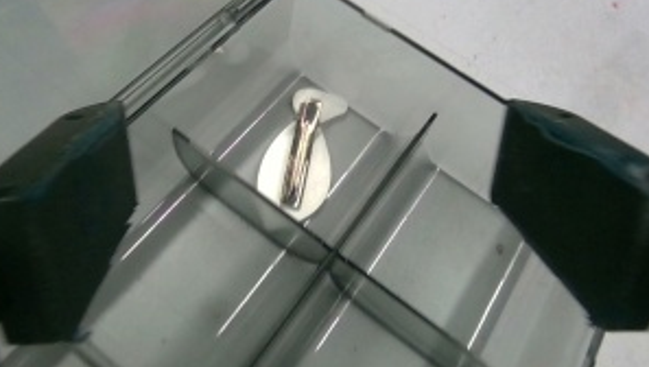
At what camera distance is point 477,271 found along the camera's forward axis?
16.3 centimetres

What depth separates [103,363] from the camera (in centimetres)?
13.0

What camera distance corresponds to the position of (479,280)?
0.532 ft

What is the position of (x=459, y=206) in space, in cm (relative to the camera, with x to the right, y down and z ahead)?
(4.8, 0.8, 17.3)

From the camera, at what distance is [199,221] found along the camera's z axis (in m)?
0.152

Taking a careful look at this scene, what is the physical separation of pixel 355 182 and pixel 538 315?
0.242ft

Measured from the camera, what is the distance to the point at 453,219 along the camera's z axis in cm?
17.0

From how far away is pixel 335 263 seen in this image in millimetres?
137

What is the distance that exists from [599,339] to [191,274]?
13.2 cm

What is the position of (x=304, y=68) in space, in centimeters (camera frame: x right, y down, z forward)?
(-0.8, -4.5, 18.3)

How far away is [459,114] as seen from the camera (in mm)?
152

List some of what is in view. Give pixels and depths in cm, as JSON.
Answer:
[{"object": "white hair clip", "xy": [298, 160], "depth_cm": 16.4}]

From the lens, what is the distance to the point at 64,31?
0.172 meters

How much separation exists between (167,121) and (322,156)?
0.188ft

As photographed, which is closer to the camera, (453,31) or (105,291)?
(105,291)

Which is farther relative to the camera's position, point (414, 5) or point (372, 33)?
point (414, 5)

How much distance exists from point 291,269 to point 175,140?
0.054m

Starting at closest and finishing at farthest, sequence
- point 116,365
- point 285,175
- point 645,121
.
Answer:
point 116,365 → point 285,175 → point 645,121
